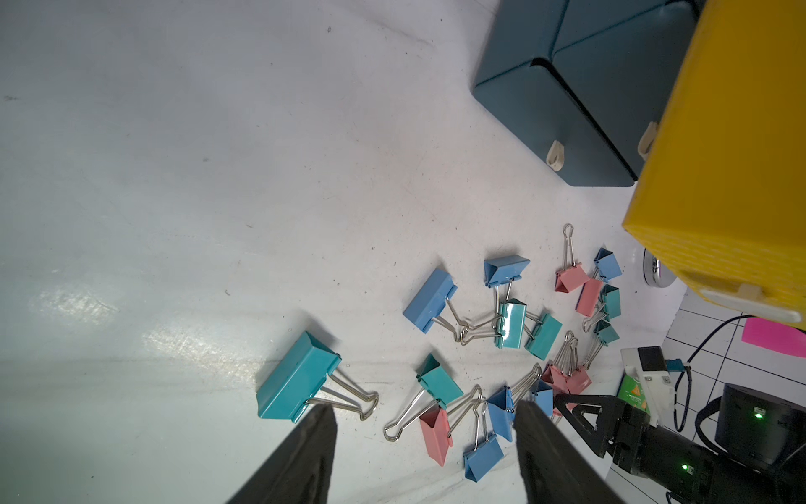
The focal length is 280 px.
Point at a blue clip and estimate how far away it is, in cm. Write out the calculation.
Position in the image: (426, 305)
Edge pixels: (414, 323), (449, 274)
Span in the image = √((449 - 414)² + (323 - 274)²) = 60 px
True span ≈ 5.0 cm
Depth = focal length · true span / span in the image = 280 · 5.0 / 60 = 23.3 cm
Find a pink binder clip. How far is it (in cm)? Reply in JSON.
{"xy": [572, 277], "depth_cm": 38.0}
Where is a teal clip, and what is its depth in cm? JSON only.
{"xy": [435, 380], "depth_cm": 27.1}
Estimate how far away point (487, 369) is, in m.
0.333
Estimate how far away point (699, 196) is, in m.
0.108
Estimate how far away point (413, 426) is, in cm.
28.5
